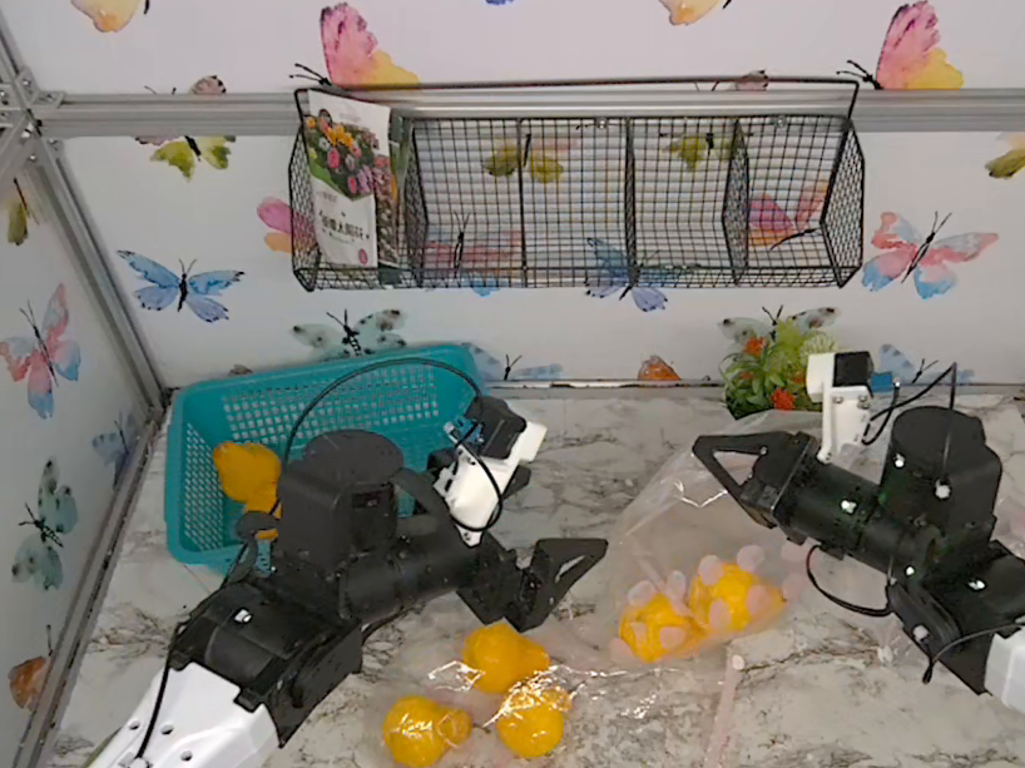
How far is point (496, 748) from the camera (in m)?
0.920
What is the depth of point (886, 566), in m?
0.658
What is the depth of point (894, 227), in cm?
109.8
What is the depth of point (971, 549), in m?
0.623
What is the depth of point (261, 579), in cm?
56.5
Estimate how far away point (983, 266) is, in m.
1.125
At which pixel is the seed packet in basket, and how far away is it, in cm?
(346, 163), 90.8 cm
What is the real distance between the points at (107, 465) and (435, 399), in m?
0.418
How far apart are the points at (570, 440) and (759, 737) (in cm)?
43.5
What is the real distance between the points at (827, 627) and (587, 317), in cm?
47.7
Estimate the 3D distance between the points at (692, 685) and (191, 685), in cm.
58.6
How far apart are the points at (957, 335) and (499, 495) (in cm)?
74.9
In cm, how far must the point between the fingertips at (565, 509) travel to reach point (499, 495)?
5.3
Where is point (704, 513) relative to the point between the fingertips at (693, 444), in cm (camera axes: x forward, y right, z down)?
1.9, 1.2, 5.6
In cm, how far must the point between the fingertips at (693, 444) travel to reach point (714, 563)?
11.9
